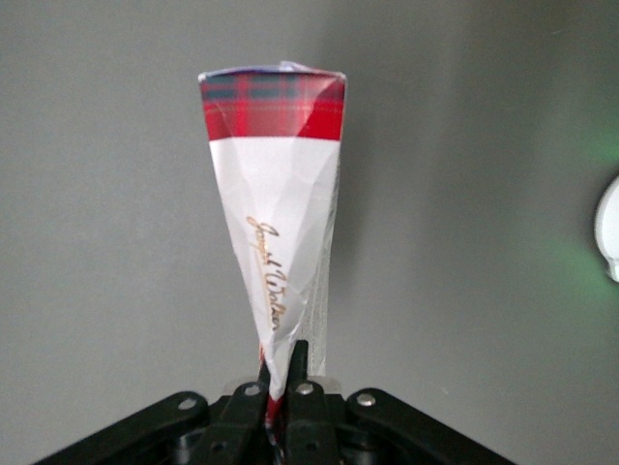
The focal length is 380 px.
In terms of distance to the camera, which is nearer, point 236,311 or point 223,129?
point 223,129

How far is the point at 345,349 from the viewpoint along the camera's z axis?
1.570 feet

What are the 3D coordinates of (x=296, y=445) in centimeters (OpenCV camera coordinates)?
(-0.4, 4.7, 8.5)

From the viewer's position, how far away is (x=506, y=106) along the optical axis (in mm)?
442

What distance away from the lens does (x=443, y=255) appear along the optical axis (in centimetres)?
47.4

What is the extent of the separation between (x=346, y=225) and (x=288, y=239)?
32.8 cm

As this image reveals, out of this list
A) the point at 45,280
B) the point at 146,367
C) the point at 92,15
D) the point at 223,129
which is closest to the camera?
the point at 223,129

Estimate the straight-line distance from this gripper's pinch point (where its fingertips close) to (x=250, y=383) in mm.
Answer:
45

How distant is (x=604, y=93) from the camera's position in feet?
1.516

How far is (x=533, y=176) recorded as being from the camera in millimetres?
471

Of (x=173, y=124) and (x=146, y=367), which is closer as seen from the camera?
(x=173, y=124)

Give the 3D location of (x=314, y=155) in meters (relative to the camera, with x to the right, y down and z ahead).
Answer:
(0.001, -0.025, 0.113)

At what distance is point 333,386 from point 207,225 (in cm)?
26.2

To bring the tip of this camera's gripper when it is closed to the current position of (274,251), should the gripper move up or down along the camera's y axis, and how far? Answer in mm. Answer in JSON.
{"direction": "up", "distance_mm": 48}

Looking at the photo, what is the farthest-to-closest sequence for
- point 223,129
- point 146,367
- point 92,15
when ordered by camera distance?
point 146,367
point 92,15
point 223,129

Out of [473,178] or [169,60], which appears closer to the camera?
[169,60]

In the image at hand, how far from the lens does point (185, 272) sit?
0.416m

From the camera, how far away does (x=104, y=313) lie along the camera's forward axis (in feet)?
1.346

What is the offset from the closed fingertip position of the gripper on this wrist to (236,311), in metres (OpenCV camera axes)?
(-0.077, 0.034, 0.275)

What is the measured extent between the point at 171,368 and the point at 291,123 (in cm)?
41.1

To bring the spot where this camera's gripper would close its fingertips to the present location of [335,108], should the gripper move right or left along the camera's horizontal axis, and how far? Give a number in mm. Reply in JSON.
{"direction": "right", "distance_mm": 19}

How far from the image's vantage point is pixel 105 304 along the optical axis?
1.339 feet

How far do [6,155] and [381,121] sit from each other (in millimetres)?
379

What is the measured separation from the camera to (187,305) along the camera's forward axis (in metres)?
0.426

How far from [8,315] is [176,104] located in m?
0.283

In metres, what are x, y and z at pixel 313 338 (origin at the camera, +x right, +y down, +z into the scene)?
(0.001, 0.050, 0.187)

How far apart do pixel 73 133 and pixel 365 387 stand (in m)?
0.448
